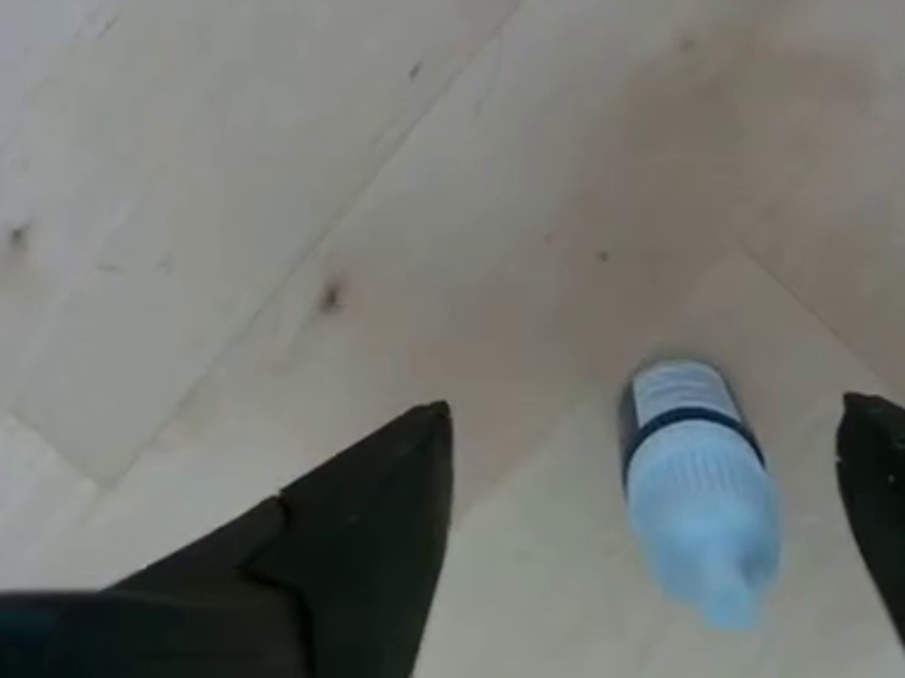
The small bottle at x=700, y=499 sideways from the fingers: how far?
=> Right 0.2 in.
